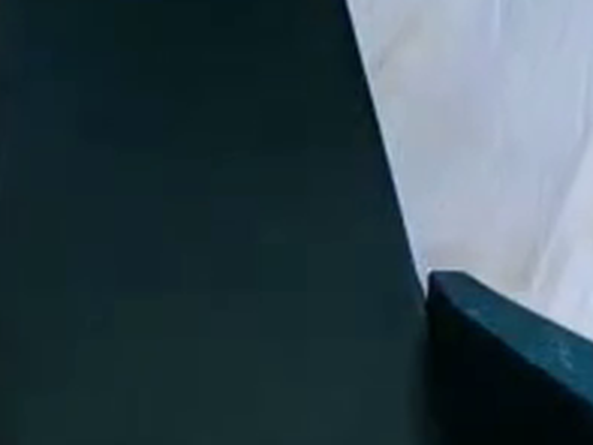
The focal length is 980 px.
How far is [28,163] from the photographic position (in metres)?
0.104

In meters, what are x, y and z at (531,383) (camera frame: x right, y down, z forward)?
(0.019, 0.013, 0.086)

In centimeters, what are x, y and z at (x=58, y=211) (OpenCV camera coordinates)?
(-2.5, -0.1, 10.0)

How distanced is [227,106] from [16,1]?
0.105 ft

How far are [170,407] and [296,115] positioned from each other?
3.8 centimetres

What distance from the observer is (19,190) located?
0.101m

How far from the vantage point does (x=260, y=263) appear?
0.100 metres

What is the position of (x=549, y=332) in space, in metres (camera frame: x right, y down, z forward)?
(0.022, 0.010, 0.095)

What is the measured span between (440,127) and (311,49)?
0.430 ft

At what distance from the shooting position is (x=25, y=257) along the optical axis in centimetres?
9.7

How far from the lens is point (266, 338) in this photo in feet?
0.311

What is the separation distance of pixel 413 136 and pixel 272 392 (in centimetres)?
15.8

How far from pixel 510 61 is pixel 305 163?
16.4 cm

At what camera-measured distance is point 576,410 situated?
0.080 m

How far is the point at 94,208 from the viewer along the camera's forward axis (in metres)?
0.101

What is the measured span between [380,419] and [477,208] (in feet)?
0.492

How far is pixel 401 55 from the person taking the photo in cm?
25.3

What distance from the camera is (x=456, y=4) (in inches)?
10.42
